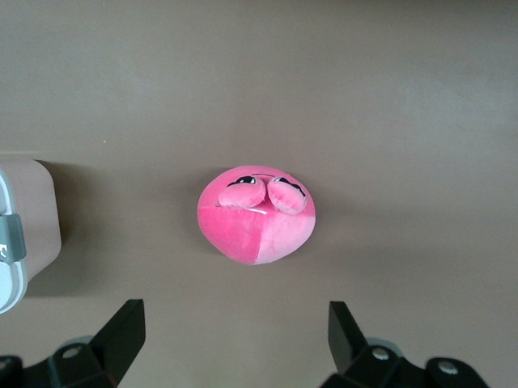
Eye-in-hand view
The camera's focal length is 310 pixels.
Find the gripper displacement, left-right and up-down in the camera view, that aligns it with the toy at <256, 212>. I need it in cm. Use a full sentence.
To face the toy at <256, 212> head-on, the hand should translate 0.7 centimeters to the right and 0.6 centimeters up.
How far does the lid at <13, 275> sit to either side of the jaws? I need it in cm. Use a full sentence.
Laterally, the lid at <13, 275> lies away from the gripper tips by 33.1 centimeters to the left.
Moving forward 40 centimeters along where it's aimed, does the hand stay short of the lid at <13, 275>? (yes/no)
No.
How far is the toy at <256, 212> in front of your fingers, counting only the direction they point? I need it in cm. Use a full sentence.
Counting only the direction the gripper points, the toy at <256, 212> is ahead of the jaw tips by 26.4 centimeters.
